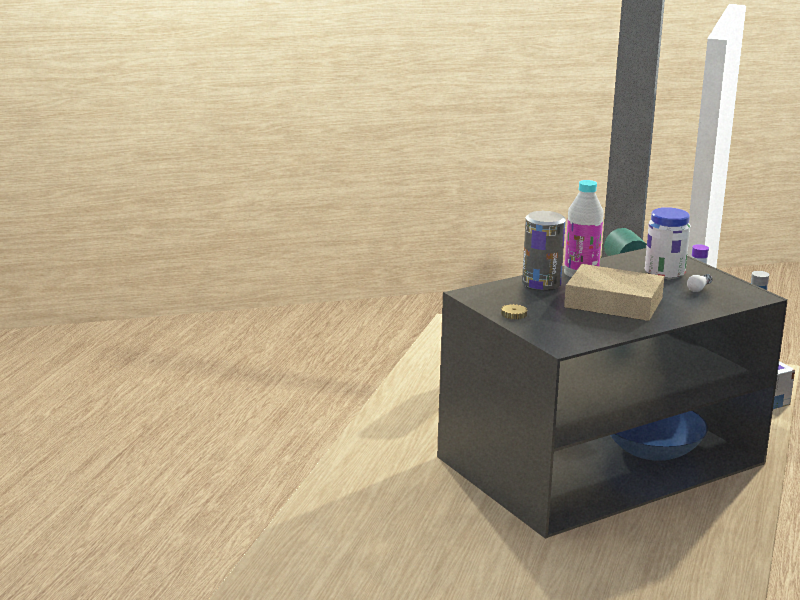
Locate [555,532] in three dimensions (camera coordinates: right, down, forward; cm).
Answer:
(24.5, 36.6, 219.9)

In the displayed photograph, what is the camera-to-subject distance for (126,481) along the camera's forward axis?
3727 millimetres

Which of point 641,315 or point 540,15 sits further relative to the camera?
point 540,15

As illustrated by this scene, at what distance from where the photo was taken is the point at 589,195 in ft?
7.694

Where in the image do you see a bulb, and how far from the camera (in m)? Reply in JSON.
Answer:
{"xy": [698, 282], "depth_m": 2.321}

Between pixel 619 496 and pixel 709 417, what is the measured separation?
0.314m

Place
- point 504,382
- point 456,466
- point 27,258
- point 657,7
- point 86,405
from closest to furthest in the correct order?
point 504,382, point 456,466, point 657,7, point 86,405, point 27,258

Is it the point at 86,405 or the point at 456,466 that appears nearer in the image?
the point at 456,466

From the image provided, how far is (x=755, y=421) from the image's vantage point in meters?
2.426

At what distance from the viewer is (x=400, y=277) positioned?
497.5 centimetres

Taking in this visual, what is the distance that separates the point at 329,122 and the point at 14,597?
2056mm

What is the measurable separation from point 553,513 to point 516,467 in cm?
10.4

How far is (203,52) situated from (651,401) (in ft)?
8.569

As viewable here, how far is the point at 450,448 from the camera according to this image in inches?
93.95

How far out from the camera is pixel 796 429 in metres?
4.091

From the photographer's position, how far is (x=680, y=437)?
2481 millimetres

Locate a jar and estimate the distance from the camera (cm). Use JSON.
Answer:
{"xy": [667, 242], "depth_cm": 236.1}

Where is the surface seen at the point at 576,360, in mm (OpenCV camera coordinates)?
(309, 106, 2439)

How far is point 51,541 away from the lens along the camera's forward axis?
11.302 feet
